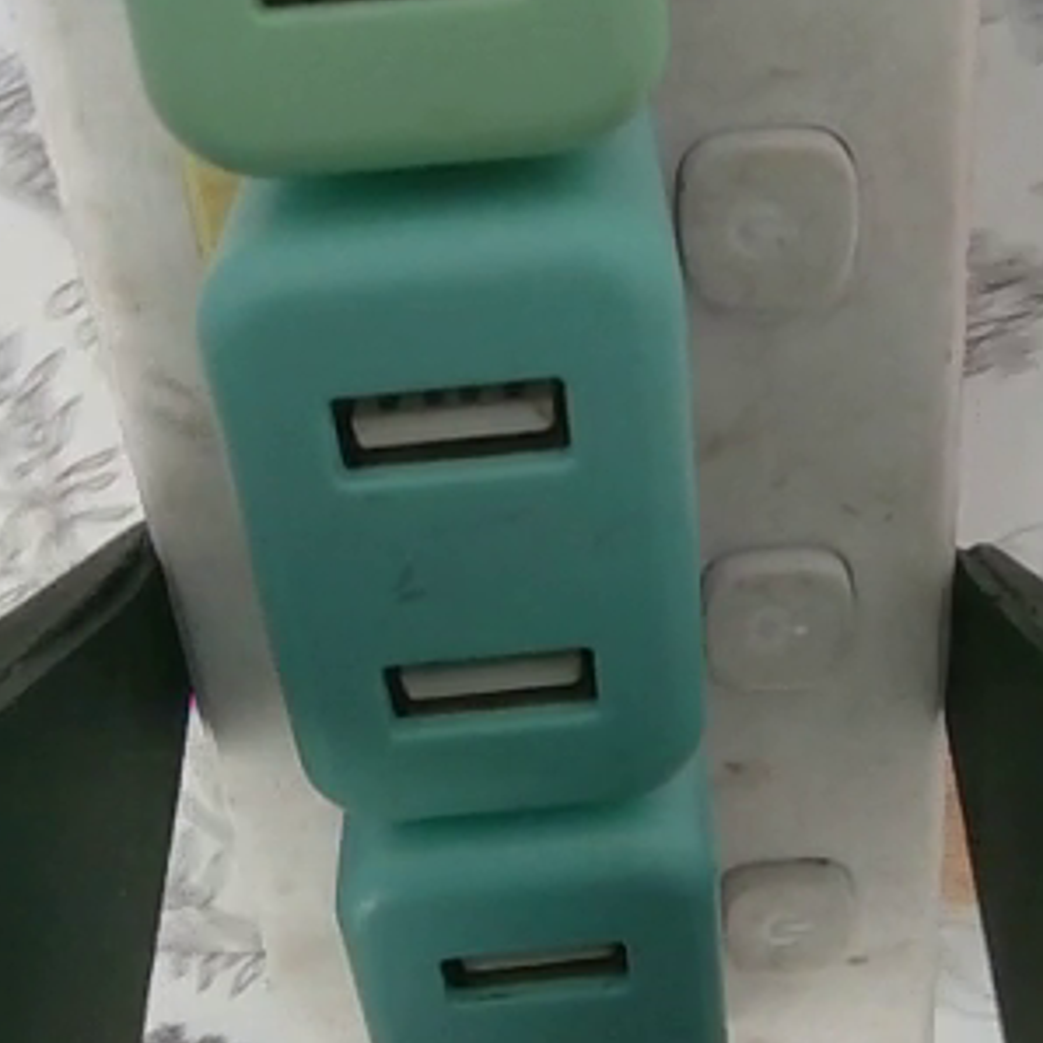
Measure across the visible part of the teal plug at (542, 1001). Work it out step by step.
Real span ~ 2.9 cm
Endpoints: (372, 1029), (717, 973)
Span in pixels = sqrt((717 - 372)**2 + (1029 - 973)**2) = 350 px
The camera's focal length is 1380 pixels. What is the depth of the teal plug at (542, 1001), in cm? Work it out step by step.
Depth = focal length * real span / span in pixels = 1380 * 2.9 / 350 = 11.4 cm
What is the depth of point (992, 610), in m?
0.12
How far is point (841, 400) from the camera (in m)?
0.12
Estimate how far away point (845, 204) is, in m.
0.11
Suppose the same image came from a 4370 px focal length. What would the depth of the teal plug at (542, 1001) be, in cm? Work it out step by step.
Depth = focal length * real span / span in pixels = 4370 * 2.9 / 350 = 36.2 cm
